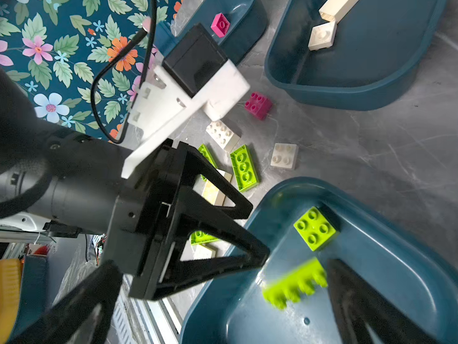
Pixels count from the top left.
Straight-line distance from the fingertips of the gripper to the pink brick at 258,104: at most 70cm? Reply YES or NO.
YES.
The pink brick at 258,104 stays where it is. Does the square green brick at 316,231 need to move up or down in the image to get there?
Up.
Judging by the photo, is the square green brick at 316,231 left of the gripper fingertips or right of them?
Right.
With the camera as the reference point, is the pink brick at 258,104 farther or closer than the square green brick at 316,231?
Farther.
